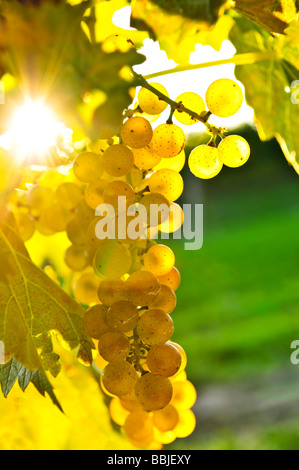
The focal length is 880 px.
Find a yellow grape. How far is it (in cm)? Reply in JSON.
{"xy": [224, 97], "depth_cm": 36.7}
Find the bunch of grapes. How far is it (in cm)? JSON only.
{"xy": [134, 262], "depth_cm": 38.5}
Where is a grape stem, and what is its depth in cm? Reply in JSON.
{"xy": [174, 103], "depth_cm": 35.1}
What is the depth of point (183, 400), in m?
0.408
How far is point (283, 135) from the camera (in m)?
0.367
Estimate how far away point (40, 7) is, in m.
0.302
